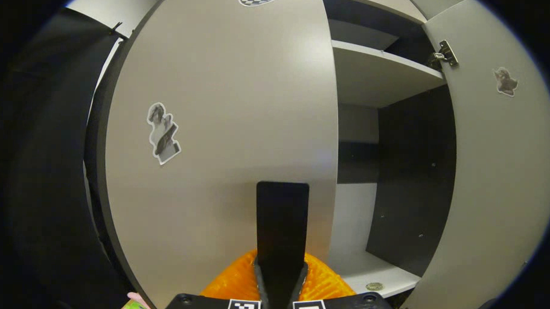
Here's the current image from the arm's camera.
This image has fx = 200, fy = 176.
Q1. At which pixel can you see a shelf, and how far away, in cm? It may not be in the frame, in which case answer skip.
A1. [380, 70], 23.8 cm

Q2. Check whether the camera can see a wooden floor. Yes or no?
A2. No.

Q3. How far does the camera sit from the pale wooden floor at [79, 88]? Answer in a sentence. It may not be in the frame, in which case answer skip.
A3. skip

Q4. Depth of the spot at [398, 197] from the viewer? Answer in a sentence.
A4. The camera is separated from the spot at [398, 197] by 34.7 cm.

